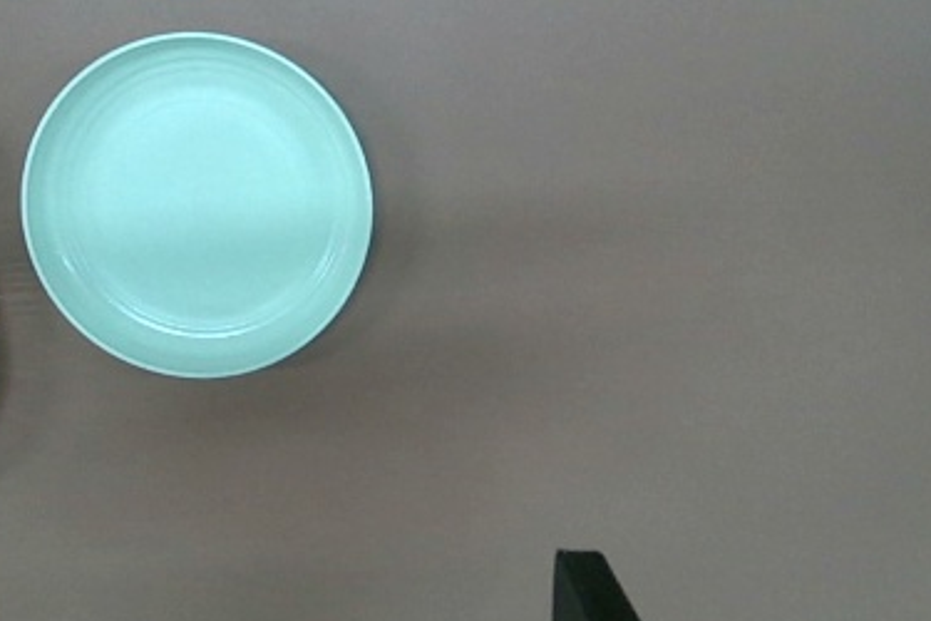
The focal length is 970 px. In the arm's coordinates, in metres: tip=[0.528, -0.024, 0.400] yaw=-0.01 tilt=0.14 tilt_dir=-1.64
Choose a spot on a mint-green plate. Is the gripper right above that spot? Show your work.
Mint-green plate: pixel (194, 177)
Where the gripper would land: (320, 160)
Gap right in the picture ~ -0.073 m
Gap up in the picture ~ -0.010 m
Picture right, in the arm's axes = (cos(yaw), sin(yaw)) = (cos(-0.01), sin(-0.01)) = (1.000, -0.010)
Picture up, in the arm's axes = (-sin(yaw), cos(yaw)) = (0.010, 1.000)
Move = gap right * picture right + gap up * picture up = -0.073 * (1.000, -0.010) + (-0.010) * (0.010, 1.000) = (-0.073, -0.009) m
Target = tip + move = (0.528, -0.024) + (-0.073, -0.009) = (0.455, -0.033) m
Length of the move = sqrt((-0.073)**2 + (-0.009)**2) = 0.074 m
Lined up (within 0.02 m)? 0.074 >= 0.02, so no
